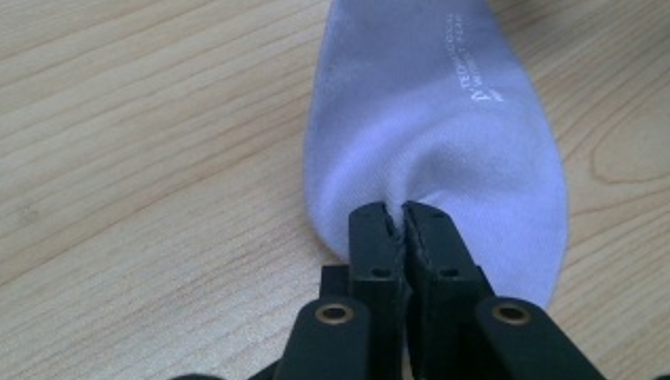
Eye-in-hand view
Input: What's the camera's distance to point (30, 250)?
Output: Maybe 12.2 cm.
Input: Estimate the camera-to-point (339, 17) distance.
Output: Maybe 10.9 cm.
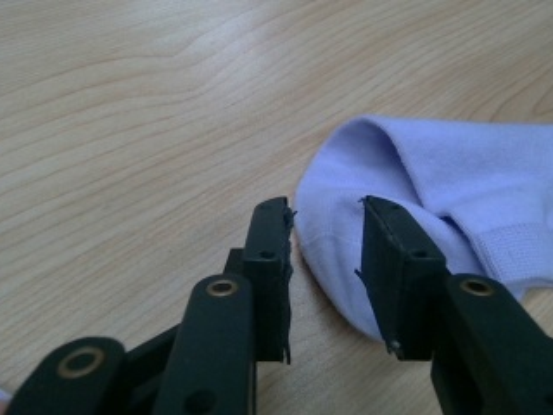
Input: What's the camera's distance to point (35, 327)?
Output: Maybe 10.7 cm.
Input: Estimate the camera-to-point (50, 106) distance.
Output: Maybe 15.0 cm.
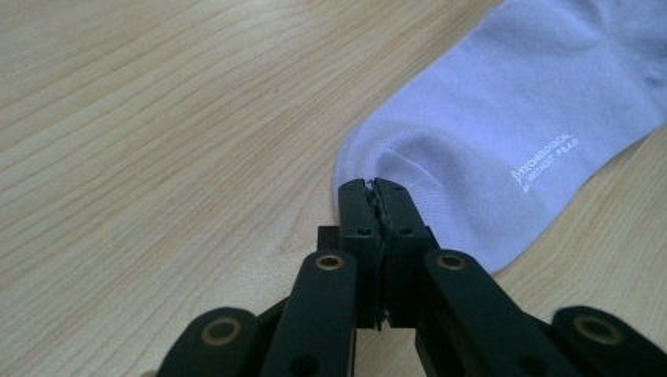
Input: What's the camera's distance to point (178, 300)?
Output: Maybe 12.2 cm.
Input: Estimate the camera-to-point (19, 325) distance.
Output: Maybe 11.6 cm.
